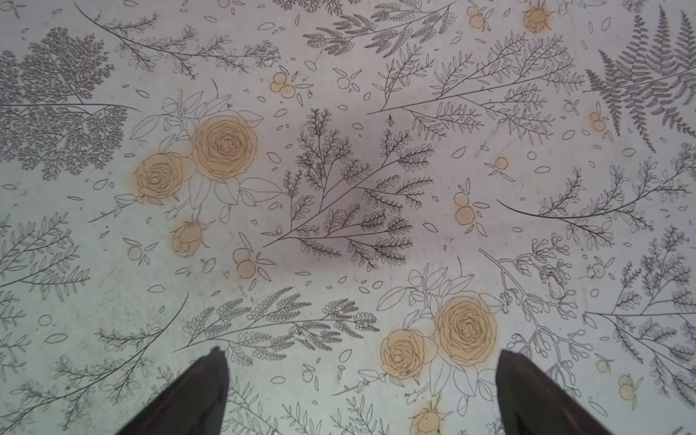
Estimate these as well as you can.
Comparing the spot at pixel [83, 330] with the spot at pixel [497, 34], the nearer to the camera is the spot at pixel [83, 330].
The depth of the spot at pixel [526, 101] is 21 cm.
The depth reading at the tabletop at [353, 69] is 21 cm.
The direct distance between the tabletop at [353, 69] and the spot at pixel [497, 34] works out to 11 cm.
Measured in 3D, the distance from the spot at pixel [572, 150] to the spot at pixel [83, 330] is 32 cm.
